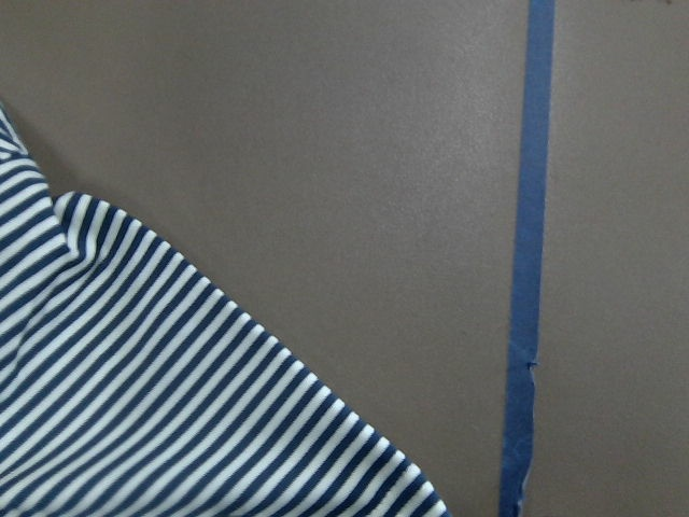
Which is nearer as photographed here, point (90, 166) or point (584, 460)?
point (584, 460)

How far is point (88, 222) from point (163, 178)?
0.103ft

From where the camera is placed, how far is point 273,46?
0.641ft

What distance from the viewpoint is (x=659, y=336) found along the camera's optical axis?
0.170 m

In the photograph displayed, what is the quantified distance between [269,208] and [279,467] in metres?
0.088

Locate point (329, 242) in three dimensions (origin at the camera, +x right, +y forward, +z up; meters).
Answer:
(-0.006, 0.178, 0.005)

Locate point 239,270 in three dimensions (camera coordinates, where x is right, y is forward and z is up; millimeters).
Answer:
(-38, 176, -5)

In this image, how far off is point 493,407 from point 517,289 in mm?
41

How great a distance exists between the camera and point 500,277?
0.175 metres

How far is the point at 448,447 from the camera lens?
6.41 inches

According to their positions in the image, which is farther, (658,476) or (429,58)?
(429,58)

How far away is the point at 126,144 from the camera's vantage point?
0.187m

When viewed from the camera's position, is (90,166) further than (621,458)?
Yes

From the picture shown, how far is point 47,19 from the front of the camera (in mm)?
199

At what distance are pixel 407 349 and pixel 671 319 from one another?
0.092 meters

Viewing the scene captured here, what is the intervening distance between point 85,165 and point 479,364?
0.160m

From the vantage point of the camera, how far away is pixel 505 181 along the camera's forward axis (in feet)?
0.597

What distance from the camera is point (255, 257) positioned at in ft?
0.582

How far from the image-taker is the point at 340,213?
180 mm

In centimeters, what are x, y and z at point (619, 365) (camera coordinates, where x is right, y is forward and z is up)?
(9.2, 16.8, -3.7)

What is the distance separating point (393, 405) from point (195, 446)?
0.211ft
